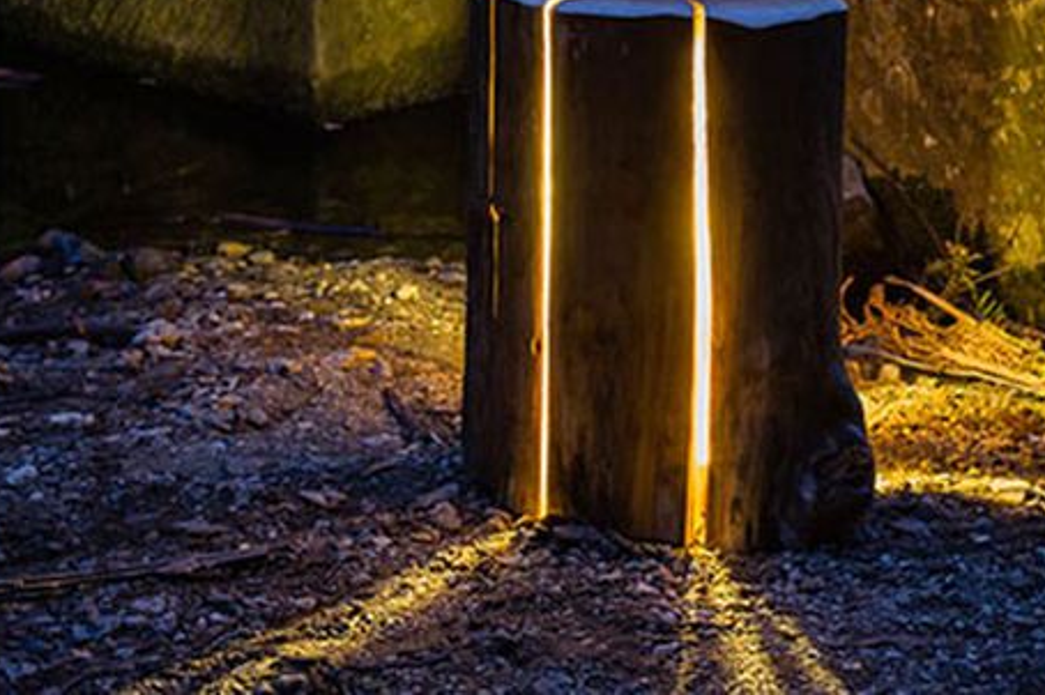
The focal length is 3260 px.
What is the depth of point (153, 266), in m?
5.55
